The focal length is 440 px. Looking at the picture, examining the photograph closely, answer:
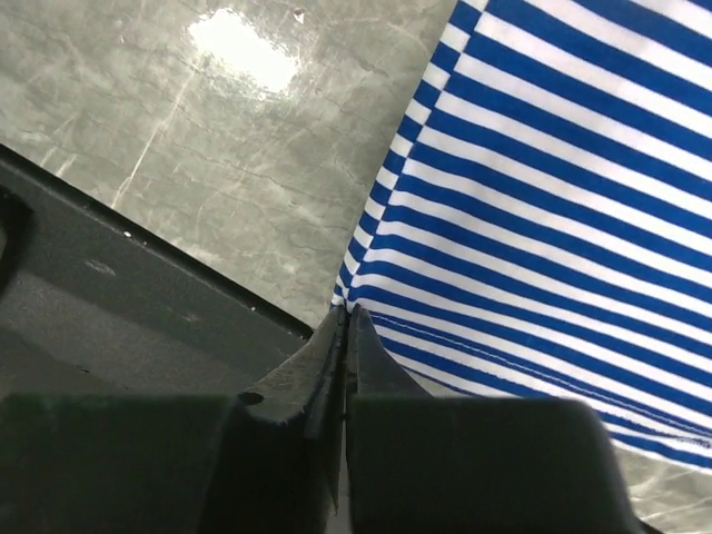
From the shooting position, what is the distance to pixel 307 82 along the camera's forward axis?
0.384 ft

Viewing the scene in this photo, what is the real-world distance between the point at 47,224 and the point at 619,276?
183 millimetres

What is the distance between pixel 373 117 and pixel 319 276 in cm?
5.5

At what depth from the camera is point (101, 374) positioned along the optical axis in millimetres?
168

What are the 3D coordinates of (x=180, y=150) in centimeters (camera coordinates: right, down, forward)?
(-5.4, -3.4, 12.8)

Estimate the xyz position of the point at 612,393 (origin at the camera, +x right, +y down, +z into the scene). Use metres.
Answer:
(0.093, 0.048, 0.163)

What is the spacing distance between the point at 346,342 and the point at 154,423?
80mm

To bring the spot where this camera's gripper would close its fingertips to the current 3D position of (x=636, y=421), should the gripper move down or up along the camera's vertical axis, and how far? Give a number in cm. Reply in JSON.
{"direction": "down", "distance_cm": 4.2}

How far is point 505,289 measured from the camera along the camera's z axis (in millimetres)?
142

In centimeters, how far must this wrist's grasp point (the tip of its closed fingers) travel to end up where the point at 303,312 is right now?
1.8

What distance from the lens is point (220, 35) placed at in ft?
0.368

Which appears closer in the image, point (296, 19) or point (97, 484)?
point (97, 484)

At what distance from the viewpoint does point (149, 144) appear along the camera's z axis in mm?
127

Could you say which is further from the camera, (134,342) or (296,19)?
(134,342)

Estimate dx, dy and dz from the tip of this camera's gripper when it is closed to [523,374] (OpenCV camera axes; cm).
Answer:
(6.4, 2.2, 1.2)

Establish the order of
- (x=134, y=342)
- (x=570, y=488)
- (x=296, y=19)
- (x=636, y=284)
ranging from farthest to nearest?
1. (x=134, y=342)
2. (x=636, y=284)
3. (x=296, y=19)
4. (x=570, y=488)

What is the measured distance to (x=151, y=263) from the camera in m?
0.146

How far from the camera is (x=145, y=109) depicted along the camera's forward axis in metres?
0.122

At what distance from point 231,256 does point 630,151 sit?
0.401ft

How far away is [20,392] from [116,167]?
4.36 inches

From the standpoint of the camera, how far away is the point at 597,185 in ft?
0.401

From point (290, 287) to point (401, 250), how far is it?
0.133 feet

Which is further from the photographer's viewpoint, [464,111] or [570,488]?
[464,111]

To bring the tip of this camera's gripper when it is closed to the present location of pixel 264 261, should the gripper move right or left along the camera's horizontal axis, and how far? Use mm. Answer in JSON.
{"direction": "left", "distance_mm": 28}

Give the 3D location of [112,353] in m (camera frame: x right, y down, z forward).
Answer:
(-0.095, 0.033, 0.163)

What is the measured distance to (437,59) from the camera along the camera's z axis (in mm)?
112

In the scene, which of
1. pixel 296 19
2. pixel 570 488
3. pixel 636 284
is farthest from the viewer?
pixel 636 284
